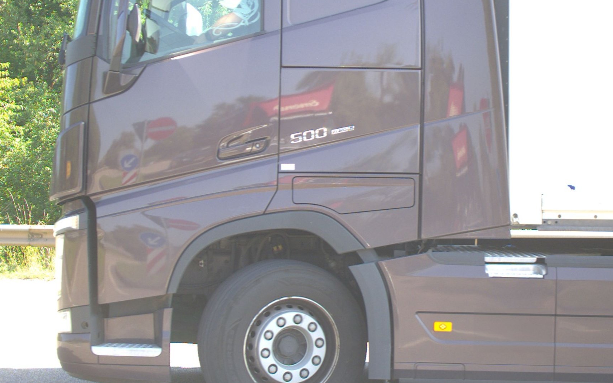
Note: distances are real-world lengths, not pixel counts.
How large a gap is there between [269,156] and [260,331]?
1002 millimetres

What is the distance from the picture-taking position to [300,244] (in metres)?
7.68

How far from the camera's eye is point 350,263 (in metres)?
7.85

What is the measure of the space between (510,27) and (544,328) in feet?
5.79

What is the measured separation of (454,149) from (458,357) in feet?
3.92

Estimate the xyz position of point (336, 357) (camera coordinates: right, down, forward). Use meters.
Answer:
(0.18, 0.97, 7.21)

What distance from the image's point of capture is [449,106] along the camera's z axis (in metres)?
7.11

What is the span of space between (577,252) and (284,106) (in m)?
2.62

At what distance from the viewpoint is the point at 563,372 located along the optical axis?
23.0 ft

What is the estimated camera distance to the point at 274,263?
7.65 metres

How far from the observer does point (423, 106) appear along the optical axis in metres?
7.10

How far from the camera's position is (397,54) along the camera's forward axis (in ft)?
23.3

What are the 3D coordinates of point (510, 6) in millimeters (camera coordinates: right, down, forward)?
(1171, -1059, 7065)

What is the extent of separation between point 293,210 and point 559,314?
163 cm

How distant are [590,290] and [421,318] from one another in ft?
3.23

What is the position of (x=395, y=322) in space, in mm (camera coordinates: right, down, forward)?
(532, 778, 7316)

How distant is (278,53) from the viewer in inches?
281

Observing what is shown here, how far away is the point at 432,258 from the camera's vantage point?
23.2ft
